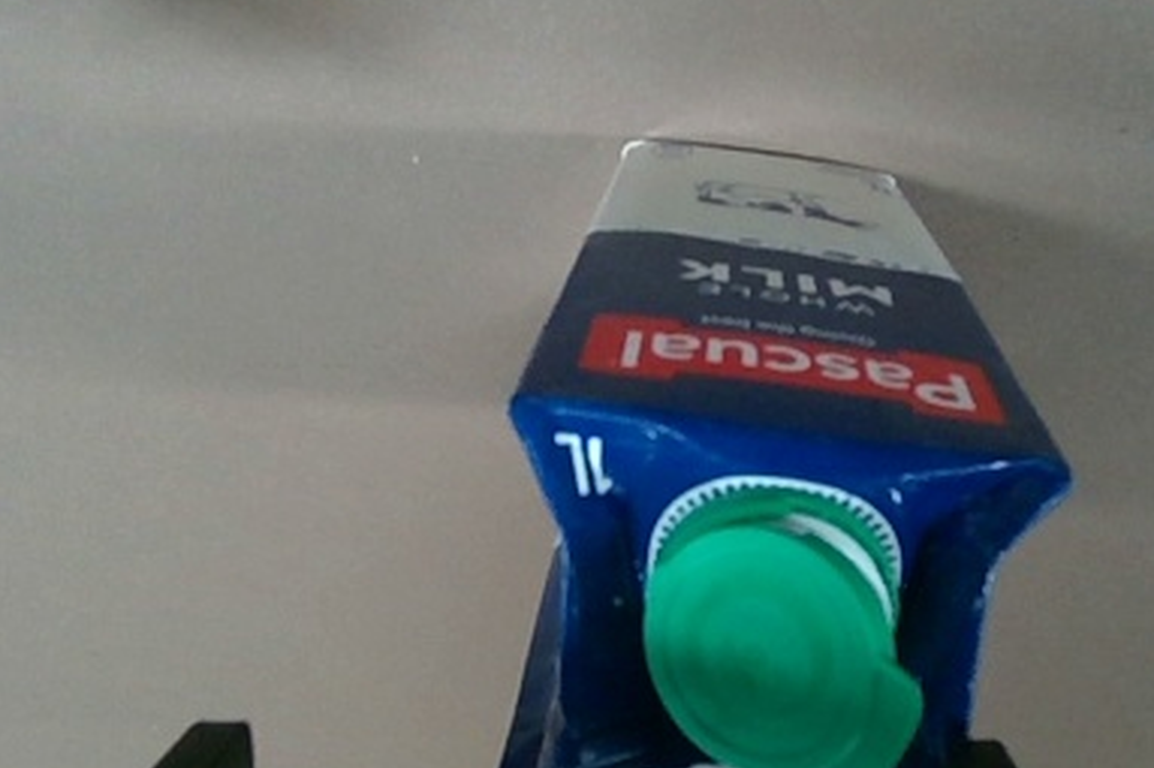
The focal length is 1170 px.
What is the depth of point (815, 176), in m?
0.296
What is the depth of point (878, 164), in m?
0.320
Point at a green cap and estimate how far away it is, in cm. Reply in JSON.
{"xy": [772, 570], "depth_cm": 13.3}
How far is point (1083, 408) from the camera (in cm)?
33.9
